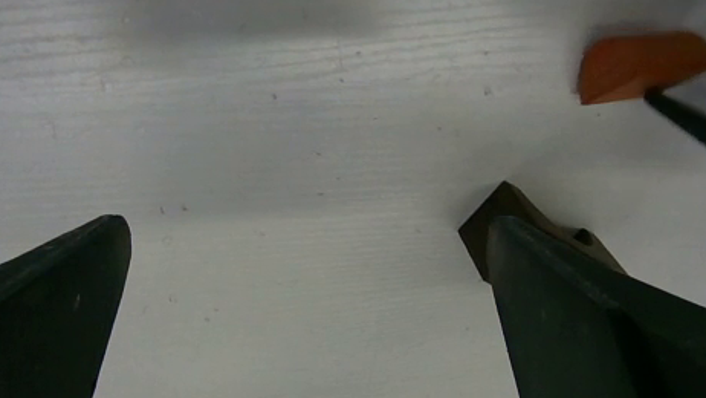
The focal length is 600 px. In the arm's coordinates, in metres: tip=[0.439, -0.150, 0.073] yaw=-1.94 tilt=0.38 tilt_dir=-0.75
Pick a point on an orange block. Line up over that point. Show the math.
Orange block: at (644, 66)
Going straight down, the gripper lands at: (280, 135)
Error right in the picture ≈ 0.127 m
Error up in the picture ≈ 0.023 m
Picture right, in the arm's axes = (cos(yaw), sin(yaw)) = (cos(-1.94), sin(-1.94)) = (-0.361, -0.933)
Picture up, in the arm's axes = (-sin(yaw), cos(yaw)) = (0.933, -0.361)
Move = error right × picture right + error up × picture up = 0.127 × (-0.361, -0.933) + 0.023 × (0.933, -0.361) = (-0.024, -0.127) m
Goal = tip + move = (0.439, -0.150) + (-0.024, -0.127) = (0.415, -0.277) m
Length of the move = √((-0.024)² + (-0.127)²) = 0.129 m
Already lined up (within 0.02 m)? 0.129 ≥ 0.02, so no
